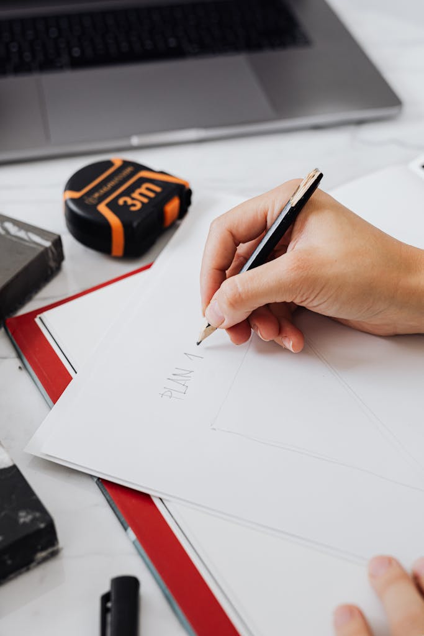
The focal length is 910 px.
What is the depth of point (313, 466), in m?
0.430
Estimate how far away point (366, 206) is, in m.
0.550
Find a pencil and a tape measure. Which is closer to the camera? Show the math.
Pencil: pixel (276, 231), depth ≈ 46.7 cm
Tape measure: pixel (123, 205), depth ≈ 52.9 cm
Comparison: 46.7 < 52.9
Closer: pencil
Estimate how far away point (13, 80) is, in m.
0.640
